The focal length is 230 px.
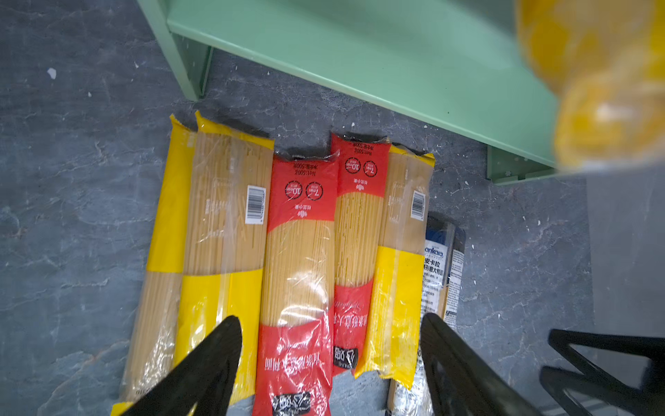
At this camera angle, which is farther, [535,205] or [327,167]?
[535,205]

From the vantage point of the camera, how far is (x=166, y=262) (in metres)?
0.226

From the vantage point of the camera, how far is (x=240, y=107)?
0.294m

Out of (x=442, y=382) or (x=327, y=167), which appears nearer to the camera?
(x=442, y=382)

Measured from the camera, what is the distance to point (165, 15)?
0.158 m

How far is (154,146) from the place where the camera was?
0.850ft

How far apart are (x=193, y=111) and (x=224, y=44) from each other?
131 millimetres

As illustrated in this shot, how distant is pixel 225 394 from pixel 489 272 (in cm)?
46.1

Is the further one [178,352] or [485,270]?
[485,270]

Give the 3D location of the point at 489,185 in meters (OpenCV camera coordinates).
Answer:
(0.295, -0.025, 0.434)

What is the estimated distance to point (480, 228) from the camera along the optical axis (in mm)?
415

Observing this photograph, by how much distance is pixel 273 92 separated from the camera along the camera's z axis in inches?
12.23

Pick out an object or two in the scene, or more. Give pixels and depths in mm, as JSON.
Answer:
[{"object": "red pack", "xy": [298, 252], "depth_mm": 263}]

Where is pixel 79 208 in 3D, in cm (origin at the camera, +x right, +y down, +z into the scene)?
(-25.2, 0.8, 23.2)

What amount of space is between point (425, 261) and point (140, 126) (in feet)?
1.298

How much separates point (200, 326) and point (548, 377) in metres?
0.284

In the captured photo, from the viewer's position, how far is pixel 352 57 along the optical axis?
0.210m

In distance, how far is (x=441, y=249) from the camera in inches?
13.66
